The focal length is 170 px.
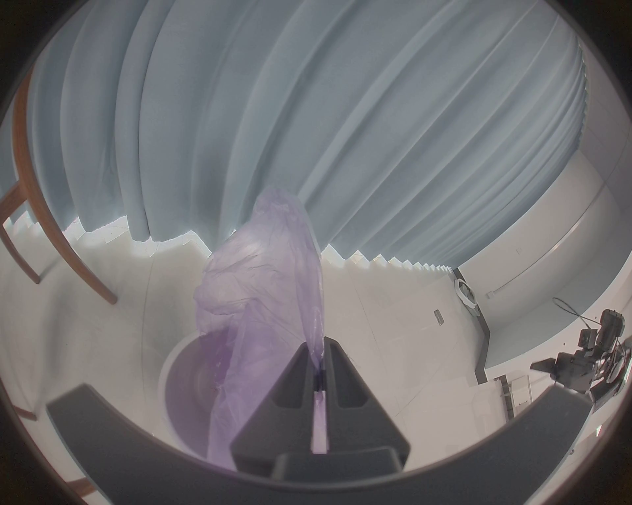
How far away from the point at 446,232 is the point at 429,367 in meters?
0.83

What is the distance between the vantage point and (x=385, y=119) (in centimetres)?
35.9

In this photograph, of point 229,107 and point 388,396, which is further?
point 388,396

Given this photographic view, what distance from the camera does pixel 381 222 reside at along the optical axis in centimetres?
63.7

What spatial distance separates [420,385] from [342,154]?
3.352 feet

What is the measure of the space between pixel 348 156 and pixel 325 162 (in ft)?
0.38

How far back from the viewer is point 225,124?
255 mm

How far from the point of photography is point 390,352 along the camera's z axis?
0.65 meters

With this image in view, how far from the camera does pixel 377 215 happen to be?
0.62 m

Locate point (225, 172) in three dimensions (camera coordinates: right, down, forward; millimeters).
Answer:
(-181, -161, 296)

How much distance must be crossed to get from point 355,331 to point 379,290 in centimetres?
31.0

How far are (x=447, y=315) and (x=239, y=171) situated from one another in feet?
5.30

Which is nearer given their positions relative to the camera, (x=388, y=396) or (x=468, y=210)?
(x=388, y=396)

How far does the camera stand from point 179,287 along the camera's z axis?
1.293ft

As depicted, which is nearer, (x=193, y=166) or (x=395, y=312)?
(x=193, y=166)

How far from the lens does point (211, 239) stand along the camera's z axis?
0.45 m

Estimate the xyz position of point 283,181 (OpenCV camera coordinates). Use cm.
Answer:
(-8.6, -18.6, 41.9)

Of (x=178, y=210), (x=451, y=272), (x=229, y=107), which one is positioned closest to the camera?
(x=229, y=107)

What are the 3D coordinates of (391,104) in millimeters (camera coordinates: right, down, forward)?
(195, -385, 330)

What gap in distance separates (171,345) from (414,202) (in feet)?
3.15

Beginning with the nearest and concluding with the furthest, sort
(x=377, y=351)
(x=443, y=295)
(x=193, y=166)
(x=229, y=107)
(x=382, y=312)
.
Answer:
(x=229, y=107) → (x=193, y=166) → (x=377, y=351) → (x=382, y=312) → (x=443, y=295)

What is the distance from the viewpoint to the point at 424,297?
3.516 feet

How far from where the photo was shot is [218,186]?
0.33 metres
